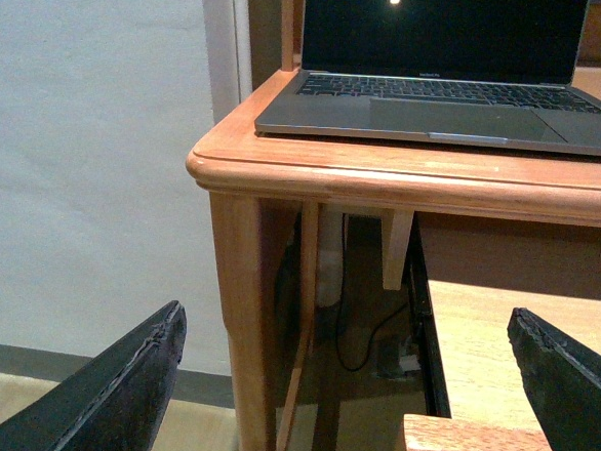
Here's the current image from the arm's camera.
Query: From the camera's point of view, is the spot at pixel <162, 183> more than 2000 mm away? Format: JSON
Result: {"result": false}
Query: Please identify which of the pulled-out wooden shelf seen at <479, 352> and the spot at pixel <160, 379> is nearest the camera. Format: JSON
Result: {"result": "spot at pixel <160, 379>"}
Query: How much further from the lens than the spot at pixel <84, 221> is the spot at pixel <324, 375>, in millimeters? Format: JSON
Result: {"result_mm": 369}
